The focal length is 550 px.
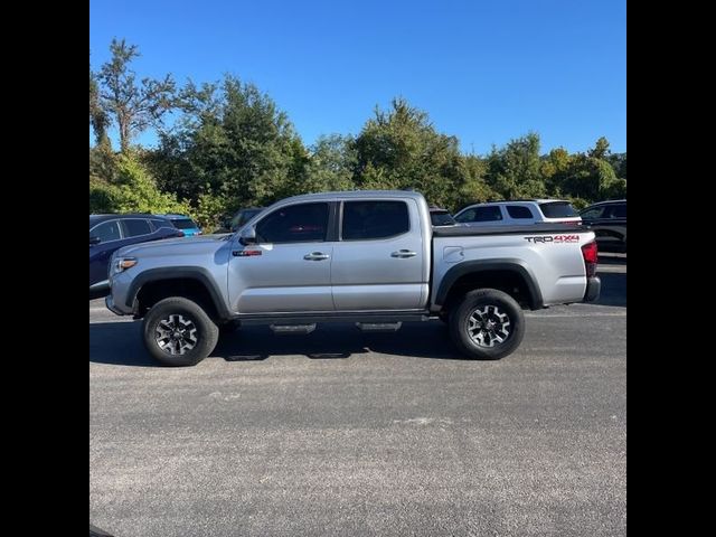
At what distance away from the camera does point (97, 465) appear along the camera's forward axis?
376 cm

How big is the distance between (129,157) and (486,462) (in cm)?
2657

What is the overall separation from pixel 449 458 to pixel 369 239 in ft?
9.61

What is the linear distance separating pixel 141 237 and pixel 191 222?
4375 millimetres

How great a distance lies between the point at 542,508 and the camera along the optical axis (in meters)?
3.08

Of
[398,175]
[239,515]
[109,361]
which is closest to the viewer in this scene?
[239,515]

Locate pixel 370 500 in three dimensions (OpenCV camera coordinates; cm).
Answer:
(8, 136, 320)

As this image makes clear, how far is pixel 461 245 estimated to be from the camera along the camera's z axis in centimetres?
604

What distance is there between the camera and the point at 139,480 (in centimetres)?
354

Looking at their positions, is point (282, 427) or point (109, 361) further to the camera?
point (109, 361)

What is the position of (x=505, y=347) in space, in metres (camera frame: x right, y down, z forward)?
(1.64, 0.88, 6.09)

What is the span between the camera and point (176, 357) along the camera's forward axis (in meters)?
6.12

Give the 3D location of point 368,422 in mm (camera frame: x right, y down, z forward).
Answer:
(86, 1239, 4402)

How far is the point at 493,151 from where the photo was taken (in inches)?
1395

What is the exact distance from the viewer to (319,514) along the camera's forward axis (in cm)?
308

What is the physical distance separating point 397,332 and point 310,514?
15.1ft

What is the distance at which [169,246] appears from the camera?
629 cm

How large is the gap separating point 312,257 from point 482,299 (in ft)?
6.36

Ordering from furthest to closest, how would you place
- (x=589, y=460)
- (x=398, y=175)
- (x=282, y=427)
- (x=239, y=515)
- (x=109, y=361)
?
(x=398, y=175)
(x=109, y=361)
(x=282, y=427)
(x=589, y=460)
(x=239, y=515)

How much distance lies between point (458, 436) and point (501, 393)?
1.13 m

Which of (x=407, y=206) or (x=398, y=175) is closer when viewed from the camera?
(x=407, y=206)

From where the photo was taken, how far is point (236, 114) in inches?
1061

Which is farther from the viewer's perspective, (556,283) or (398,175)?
(398,175)
